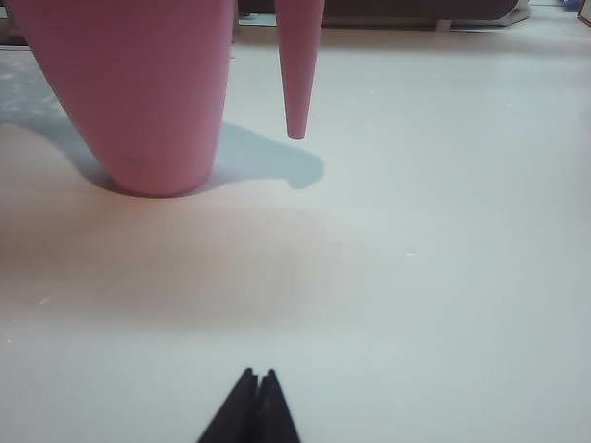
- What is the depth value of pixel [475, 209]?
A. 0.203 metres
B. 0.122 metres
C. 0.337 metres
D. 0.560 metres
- C. 0.337 metres
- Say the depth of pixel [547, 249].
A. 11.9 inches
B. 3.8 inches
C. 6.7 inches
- A. 11.9 inches
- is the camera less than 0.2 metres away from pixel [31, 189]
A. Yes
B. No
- B. No
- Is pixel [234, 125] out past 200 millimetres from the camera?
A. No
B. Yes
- B. Yes
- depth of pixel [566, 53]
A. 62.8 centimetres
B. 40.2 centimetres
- A. 62.8 centimetres
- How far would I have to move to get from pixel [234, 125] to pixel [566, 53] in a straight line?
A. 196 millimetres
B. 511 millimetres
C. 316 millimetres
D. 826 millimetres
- B. 511 millimetres
